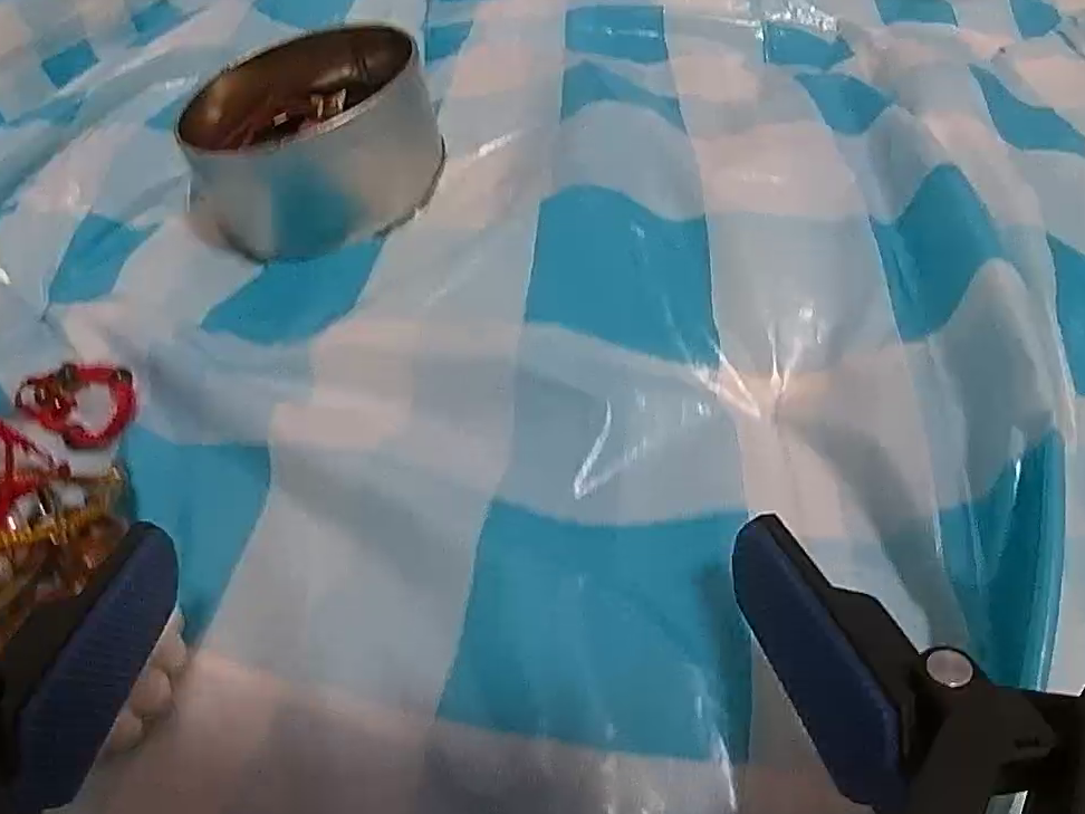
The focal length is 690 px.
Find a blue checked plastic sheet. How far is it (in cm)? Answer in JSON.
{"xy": [889, 251], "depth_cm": 17.8}
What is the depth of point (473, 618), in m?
0.121
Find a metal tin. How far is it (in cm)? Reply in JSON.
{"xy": [313, 145], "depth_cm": 21.4}
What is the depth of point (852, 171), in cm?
20.4
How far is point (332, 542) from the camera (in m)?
0.141
